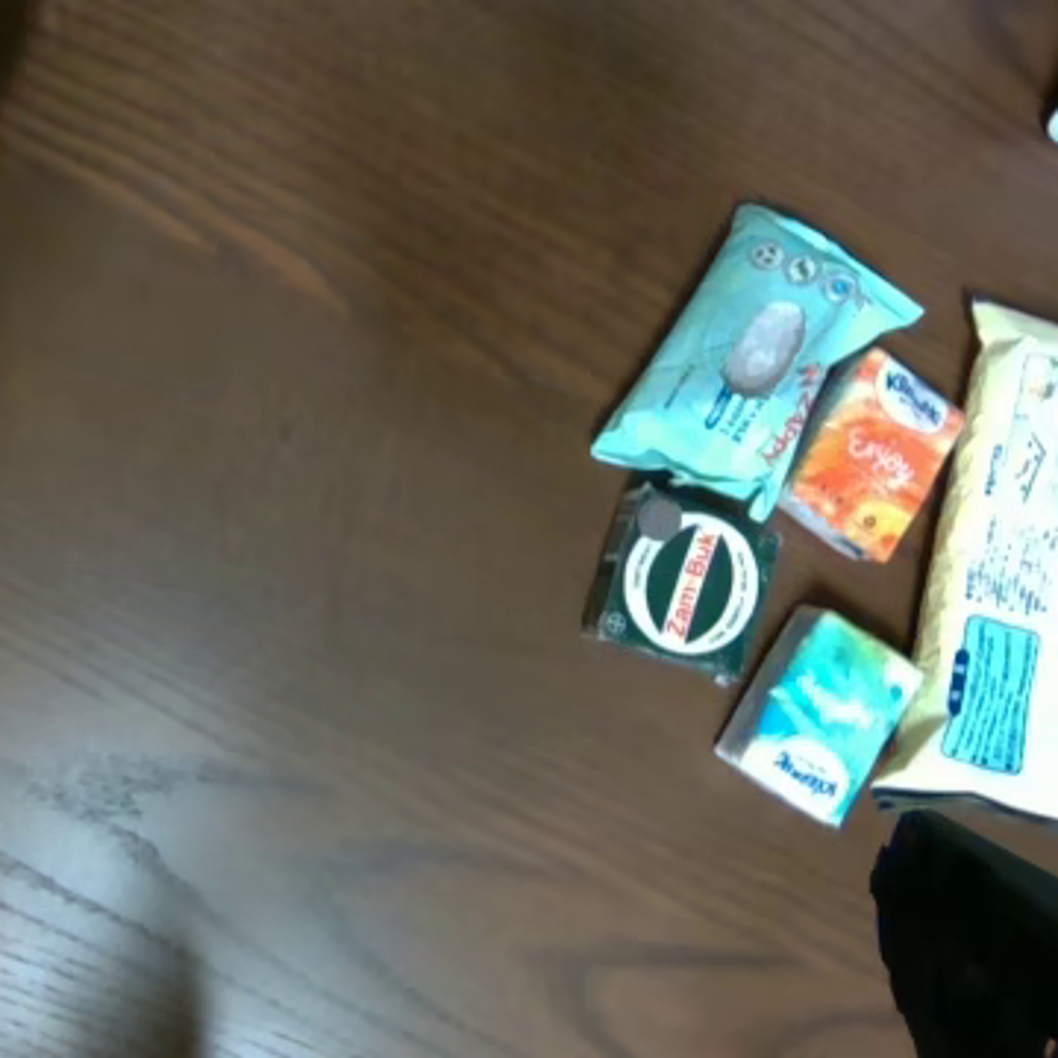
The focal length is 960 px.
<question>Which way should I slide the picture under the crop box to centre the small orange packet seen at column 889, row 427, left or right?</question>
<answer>left</answer>
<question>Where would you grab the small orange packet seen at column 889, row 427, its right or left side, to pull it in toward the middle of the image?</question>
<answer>left</answer>
